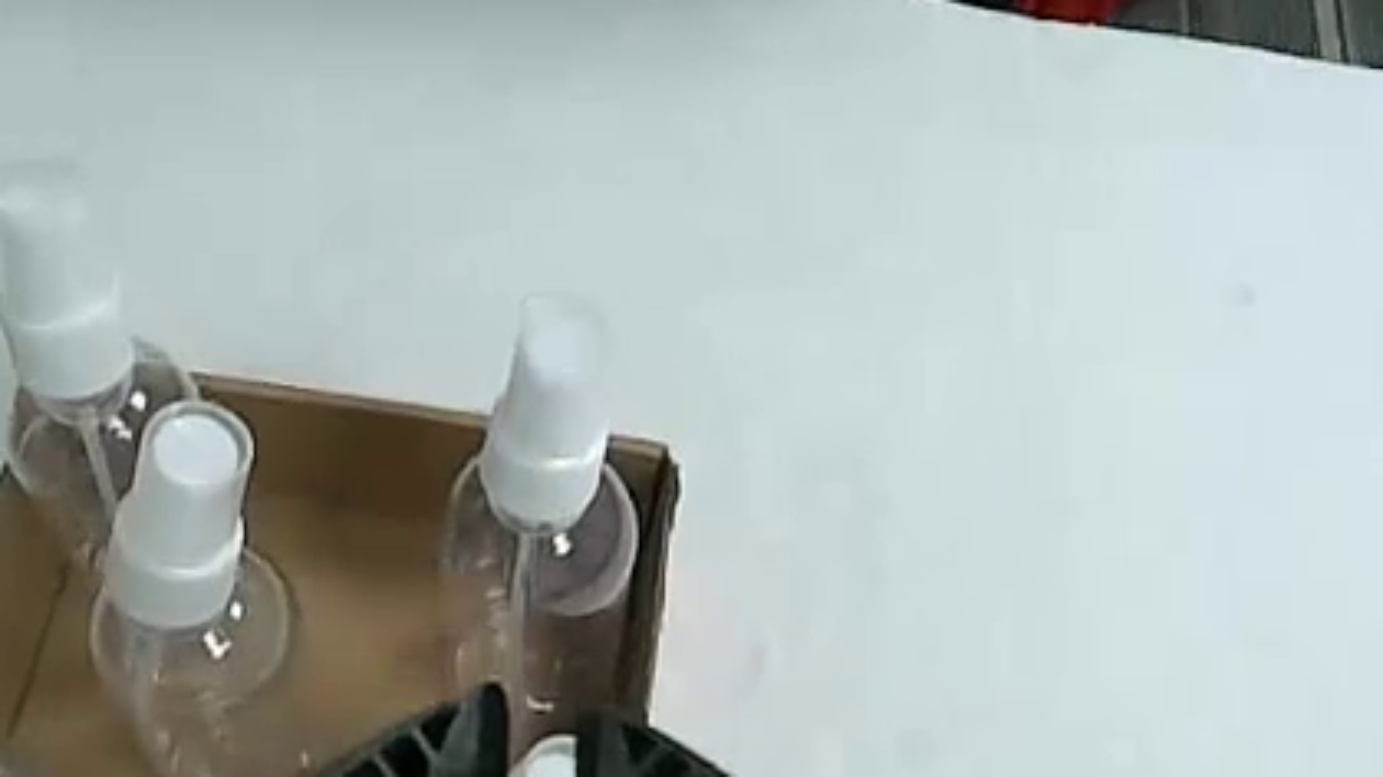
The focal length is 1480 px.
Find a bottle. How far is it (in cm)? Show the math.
Location: (195, 614)
Endpoints: (92, 642), (287, 594)
Span in the image = √((287 - 92)² + (642 - 594)²) = 201 px
True span ≈ 3.8 cm
Depth = focal length · true span / span in the image = 1480 · 3.8 / 201 = 28.0 cm
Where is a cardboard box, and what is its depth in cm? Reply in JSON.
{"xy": [350, 482], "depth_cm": 39.5}
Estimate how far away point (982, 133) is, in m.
0.489
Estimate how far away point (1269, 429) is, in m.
0.439
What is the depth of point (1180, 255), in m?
0.468
